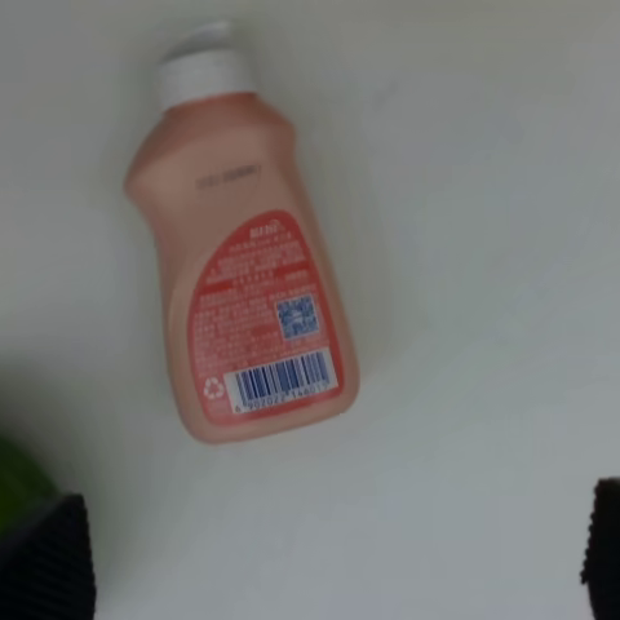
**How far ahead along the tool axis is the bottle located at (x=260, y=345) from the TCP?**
Approx. 9.0 centimeters.

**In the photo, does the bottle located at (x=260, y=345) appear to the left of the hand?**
Yes.

